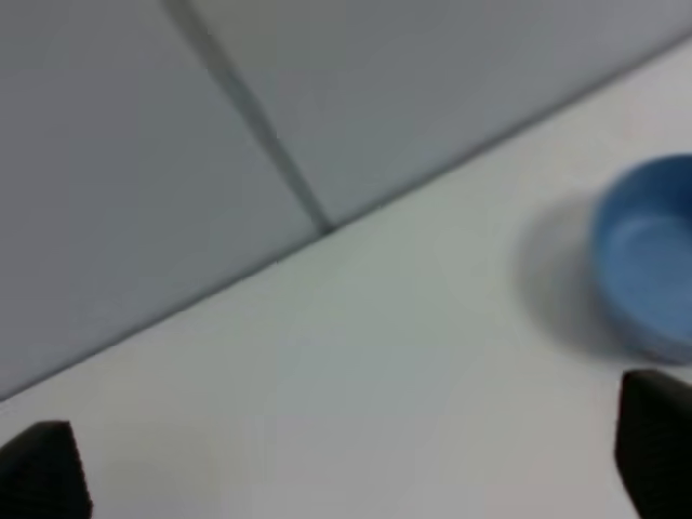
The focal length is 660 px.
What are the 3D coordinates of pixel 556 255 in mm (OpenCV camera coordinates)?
(137, 0, 427)

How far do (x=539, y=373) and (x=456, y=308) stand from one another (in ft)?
0.21

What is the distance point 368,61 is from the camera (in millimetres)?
372

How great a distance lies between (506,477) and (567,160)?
0.22m

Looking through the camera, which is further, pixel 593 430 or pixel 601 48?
pixel 601 48

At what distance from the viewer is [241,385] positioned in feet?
1.41

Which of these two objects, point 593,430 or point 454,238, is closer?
point 593,430

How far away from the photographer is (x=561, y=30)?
424 millimetres

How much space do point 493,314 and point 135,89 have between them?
248mm

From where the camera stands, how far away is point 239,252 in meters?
0.46

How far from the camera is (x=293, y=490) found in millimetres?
395

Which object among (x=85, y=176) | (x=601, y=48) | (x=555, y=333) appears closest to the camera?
(x=85, y=176)

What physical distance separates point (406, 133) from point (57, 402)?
11.69 inches

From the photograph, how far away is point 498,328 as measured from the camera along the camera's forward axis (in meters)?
0.41

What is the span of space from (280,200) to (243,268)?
0.225ft

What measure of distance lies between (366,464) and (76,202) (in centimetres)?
22.3

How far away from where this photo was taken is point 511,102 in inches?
18.01

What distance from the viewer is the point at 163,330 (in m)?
0.46

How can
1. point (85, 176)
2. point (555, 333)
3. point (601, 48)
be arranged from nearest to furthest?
point (85, 176) < point (555, 333) < point (601, 48)

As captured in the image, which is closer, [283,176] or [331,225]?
[283,176]

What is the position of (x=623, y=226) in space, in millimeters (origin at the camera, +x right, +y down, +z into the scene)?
(174, -18, 415)

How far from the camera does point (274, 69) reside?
0.35m

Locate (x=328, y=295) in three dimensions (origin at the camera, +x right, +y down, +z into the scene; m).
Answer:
(-0.011, 0.028, 0.446)
